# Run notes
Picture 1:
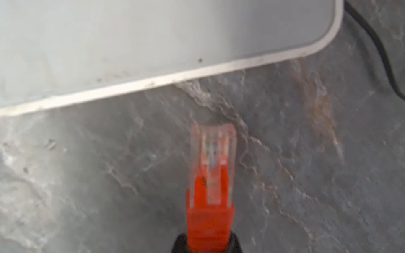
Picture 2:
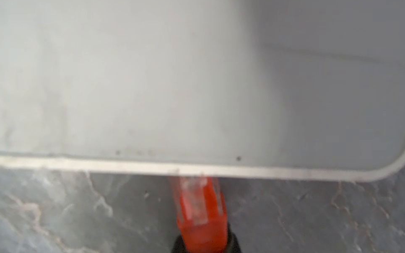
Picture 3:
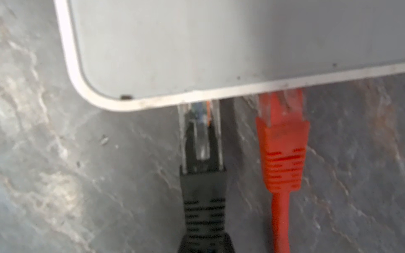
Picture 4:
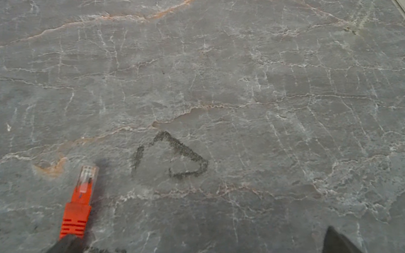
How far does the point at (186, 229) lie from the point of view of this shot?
6.7 inches
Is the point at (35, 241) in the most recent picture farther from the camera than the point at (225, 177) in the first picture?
Yes
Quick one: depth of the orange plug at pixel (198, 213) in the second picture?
3.2 inches
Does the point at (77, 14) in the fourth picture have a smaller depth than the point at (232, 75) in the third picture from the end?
No
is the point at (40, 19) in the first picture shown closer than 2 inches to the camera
No
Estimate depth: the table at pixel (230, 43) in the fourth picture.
10.0 inches
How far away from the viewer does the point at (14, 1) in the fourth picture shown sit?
10.7 inches
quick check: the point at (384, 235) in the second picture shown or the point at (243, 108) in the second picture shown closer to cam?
The point at (243, 108) in the second picture shown
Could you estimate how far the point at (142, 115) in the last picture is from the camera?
8.2 inches
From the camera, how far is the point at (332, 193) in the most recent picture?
7.2 inches
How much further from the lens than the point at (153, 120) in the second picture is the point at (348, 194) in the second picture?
1.7 inches
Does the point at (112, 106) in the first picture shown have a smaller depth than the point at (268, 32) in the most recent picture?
Yes
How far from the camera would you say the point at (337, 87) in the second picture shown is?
2.5 inches
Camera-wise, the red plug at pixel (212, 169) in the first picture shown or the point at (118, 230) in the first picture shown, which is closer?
The red plug at pixel (212, 169) in the first picture shown
